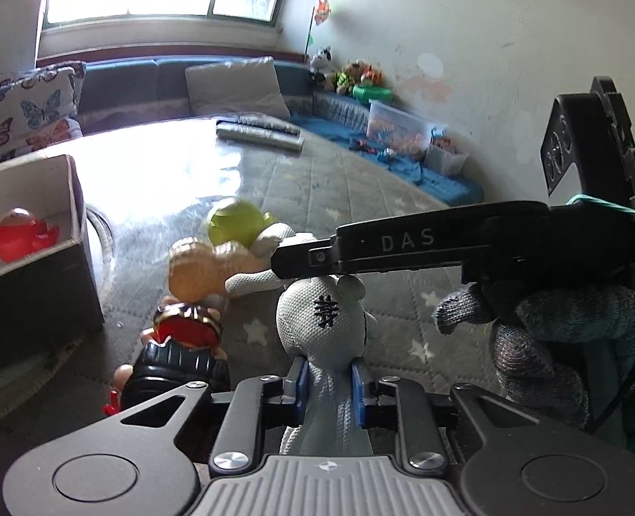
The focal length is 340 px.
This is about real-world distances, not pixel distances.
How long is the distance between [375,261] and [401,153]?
189.6 cm

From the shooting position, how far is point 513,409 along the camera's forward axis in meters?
0.071

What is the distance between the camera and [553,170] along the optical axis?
0.156m

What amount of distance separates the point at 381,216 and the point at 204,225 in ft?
0.752

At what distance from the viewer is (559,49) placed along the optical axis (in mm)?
1228

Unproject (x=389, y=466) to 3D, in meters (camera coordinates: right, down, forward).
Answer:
(0.015, 0.044, 0.060)

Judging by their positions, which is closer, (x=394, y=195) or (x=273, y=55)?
(x=394, y=195)

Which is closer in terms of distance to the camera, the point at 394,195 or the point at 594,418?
the point at 594,418

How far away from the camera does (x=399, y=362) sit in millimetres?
240

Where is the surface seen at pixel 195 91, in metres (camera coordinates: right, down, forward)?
(-0.738, -1.016, 1.761)

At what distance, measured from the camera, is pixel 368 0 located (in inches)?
76.47

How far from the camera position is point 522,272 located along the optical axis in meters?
0.122

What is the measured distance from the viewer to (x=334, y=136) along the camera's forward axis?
1.913 metres

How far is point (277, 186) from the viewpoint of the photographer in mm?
440

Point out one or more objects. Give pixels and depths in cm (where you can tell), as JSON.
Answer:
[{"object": "box", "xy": [33, 282]}, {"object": "grey knit glove", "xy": [548, 331], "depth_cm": 11.4}, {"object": "grey star-quilted bed", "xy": [373, 183], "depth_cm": 52.9}]

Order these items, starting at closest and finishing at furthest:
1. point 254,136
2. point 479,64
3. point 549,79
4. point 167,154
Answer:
point 167,154 → point 254,136 → point 549,79 → point 479,64

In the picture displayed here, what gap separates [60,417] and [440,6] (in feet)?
8.139

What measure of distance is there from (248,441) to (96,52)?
8.233 feet
